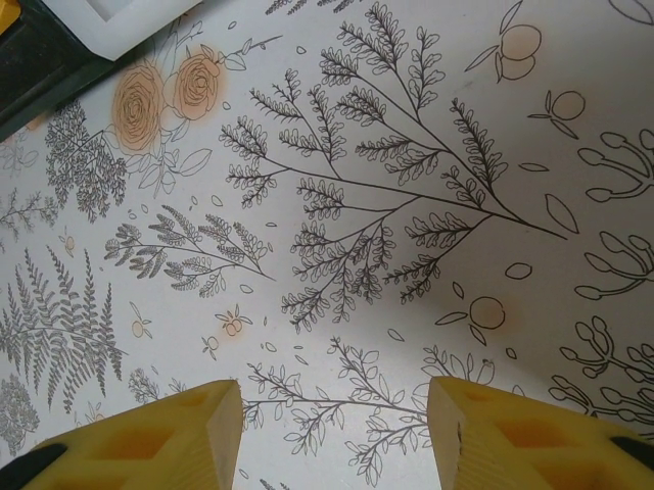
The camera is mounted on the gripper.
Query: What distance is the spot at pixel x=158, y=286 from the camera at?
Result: 18.0 centimetres.
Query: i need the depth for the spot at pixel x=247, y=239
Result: 15.0 centimetres.
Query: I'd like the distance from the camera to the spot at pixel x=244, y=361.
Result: 15.4 centimetres.
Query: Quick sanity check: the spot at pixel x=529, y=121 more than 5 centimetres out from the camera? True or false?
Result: True.
